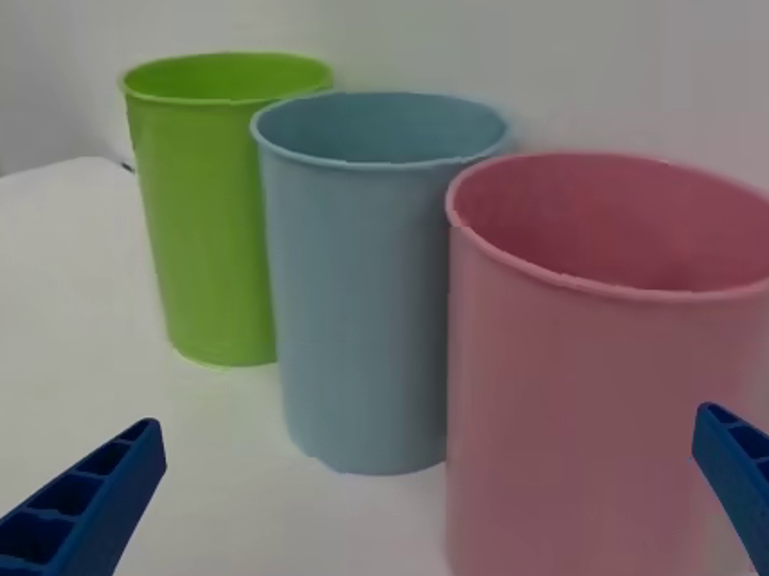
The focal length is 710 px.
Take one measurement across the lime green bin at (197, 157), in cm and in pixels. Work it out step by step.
Physical size ≈ 26.7 cm
Edges: (226, 53), (226, 364)
Size in the image = 364 − 53 = 311 px
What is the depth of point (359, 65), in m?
0.584
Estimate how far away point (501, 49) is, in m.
0.480
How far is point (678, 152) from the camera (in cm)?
41.7
